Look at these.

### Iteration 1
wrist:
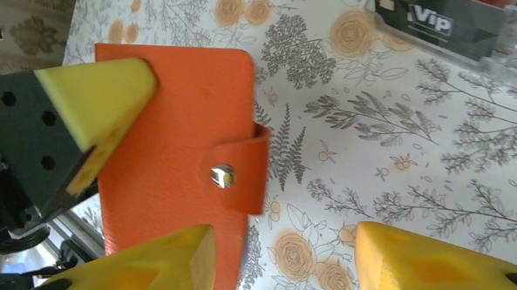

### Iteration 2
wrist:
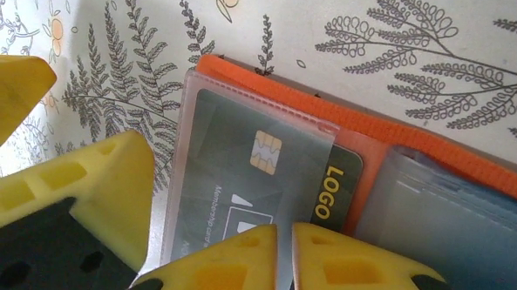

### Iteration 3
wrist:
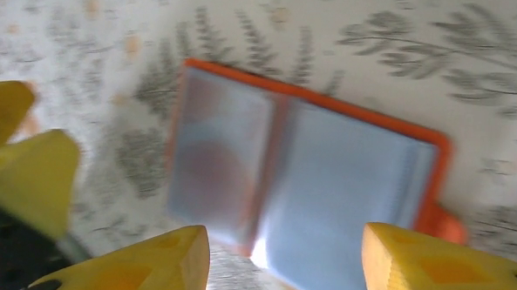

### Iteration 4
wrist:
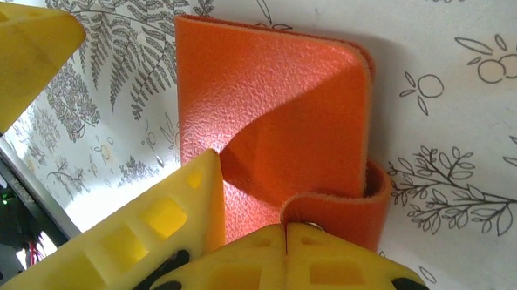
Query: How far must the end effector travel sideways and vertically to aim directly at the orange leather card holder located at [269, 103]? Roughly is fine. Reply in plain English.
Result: Shift it 0 cm left and 3 cm up.
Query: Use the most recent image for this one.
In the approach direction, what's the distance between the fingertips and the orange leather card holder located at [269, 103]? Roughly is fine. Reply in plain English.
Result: I'd say 2 cm.
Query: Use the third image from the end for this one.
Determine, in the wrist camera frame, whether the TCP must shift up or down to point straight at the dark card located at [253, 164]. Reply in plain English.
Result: Shift up.
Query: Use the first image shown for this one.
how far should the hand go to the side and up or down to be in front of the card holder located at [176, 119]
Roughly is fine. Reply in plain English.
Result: Translate 5 cm left and 1 cm up.
